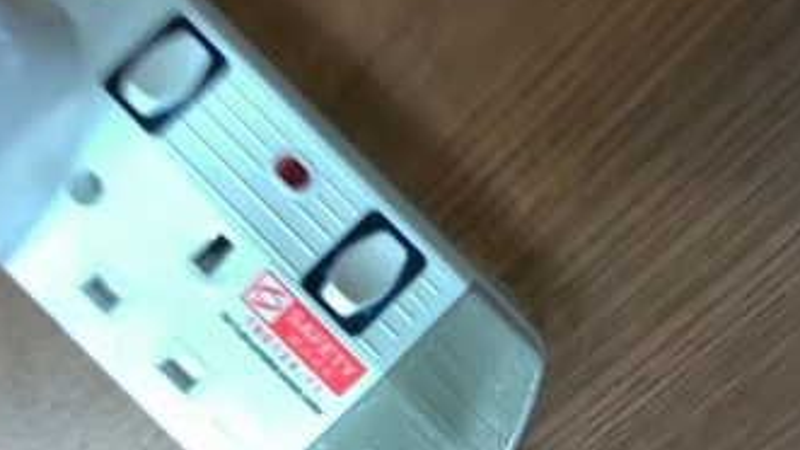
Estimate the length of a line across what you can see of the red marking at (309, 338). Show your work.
True span ≈ 2.8 cm
Endpoints: (253, 283), (354, 383)
Span in the image = sqrt((354 - 253)^2 + (383 - 283)^2) = 142 px
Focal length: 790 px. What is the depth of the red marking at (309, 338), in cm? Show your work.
Depth = focal length * true span / span in the image = 790 * 2.8 / 142 = 15.6 cm
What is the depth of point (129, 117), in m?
0.150
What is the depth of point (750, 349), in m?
0.165
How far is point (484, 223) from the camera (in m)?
0.168
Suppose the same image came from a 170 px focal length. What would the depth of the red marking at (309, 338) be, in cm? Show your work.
Depth = focal length * true span / span in the image = 170 * 2.8 / 142 = 3.4 cm
